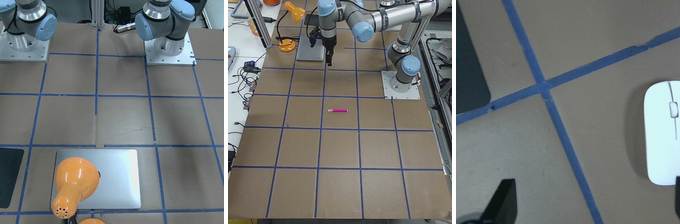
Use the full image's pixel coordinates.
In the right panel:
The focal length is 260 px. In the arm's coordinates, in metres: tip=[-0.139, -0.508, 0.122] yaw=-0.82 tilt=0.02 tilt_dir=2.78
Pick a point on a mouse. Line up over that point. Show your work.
Mouse: at (673, 132)
Where the gripper would land: (588, 132)
Offset right in the picture ≈ 0.083 m
Offset up in the picture ≈ 0.005 m
Picture right, in the arm's axes = (cos(yaw), sin(yaw)) = (cos(-0.82), sin(-0.82)) = (0.682, -0.731)
Picture up, in the arm's axes = (-sin(yaw), cos(yaw)) = (0.731, 0.682)
Move = offset right · picture right + offset up · picture up = 0.083 · (0.682, -0.731) + 0.005 · (0.731, 0.682) = (0.060, -0.057) m
Target = tip + move = (-0.139, -0.508) + (0.060, -0.057) = (-0.079, -0.565) m
Length of the move = √(0.060² + (-0.057)²) = 0.083 m
Already lined up (within 0.02 m)? 0.083 ≥ 0.02, so no
